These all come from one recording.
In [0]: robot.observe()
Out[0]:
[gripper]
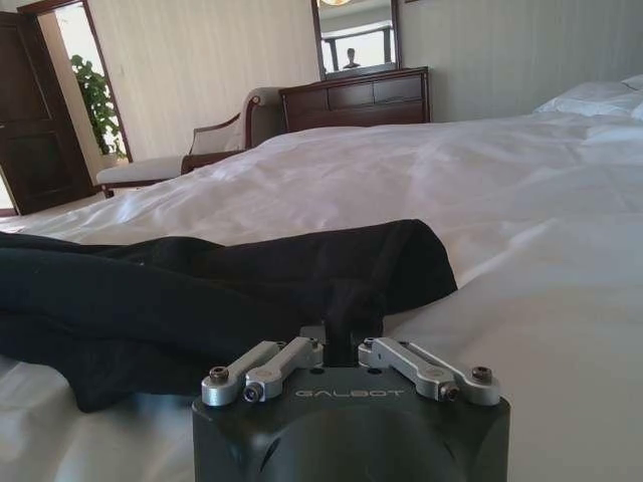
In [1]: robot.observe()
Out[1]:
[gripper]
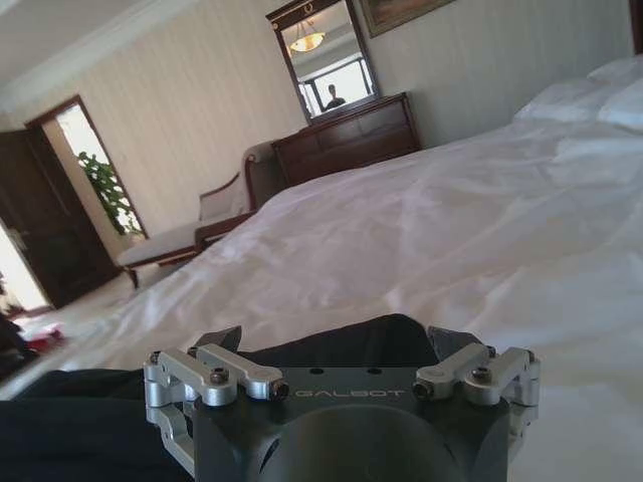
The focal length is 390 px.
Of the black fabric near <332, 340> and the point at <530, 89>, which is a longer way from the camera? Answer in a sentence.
The point at <530, 89> is more distant.
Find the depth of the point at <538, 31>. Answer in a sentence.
It's roughly 2.92 m from the lens.
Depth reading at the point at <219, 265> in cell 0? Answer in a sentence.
It's 0.32 m away.
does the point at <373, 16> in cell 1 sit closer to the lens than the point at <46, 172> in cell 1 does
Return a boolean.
True
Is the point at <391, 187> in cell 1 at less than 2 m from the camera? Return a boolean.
True
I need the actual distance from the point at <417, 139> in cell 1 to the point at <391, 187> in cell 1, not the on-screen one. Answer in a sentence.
I get 2.14 m.
